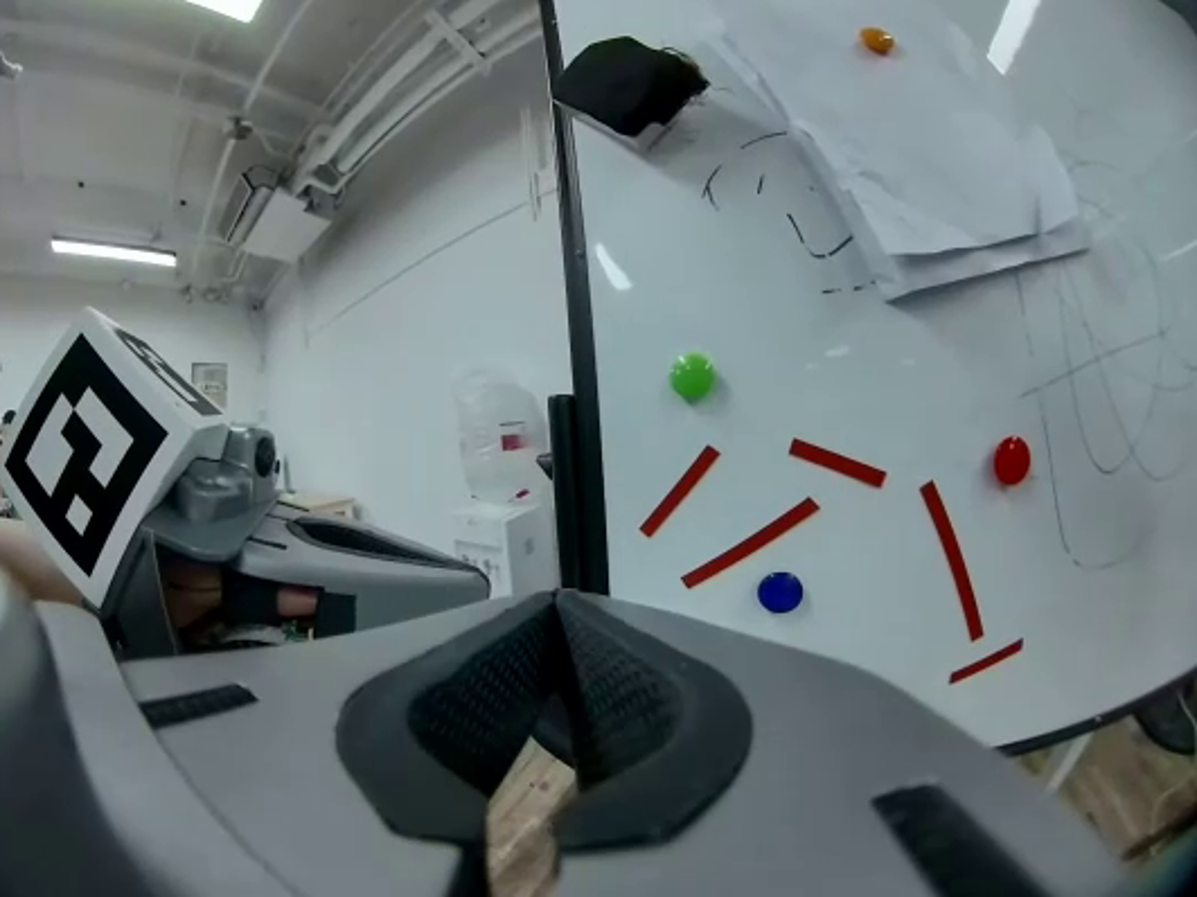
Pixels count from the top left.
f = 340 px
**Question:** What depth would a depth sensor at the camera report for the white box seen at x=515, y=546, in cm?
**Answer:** approx. 115.4 cm

